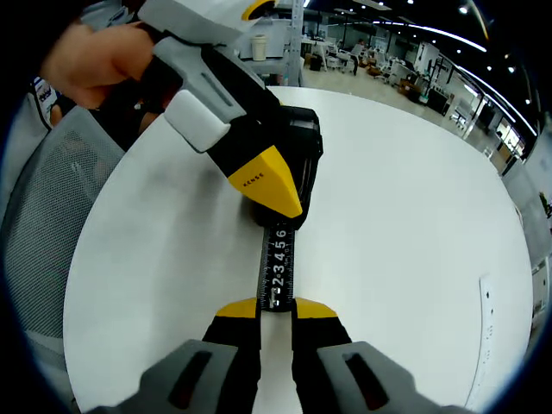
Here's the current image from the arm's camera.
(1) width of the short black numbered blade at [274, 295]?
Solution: 2.3cm
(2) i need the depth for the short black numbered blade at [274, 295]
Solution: 11.3cm
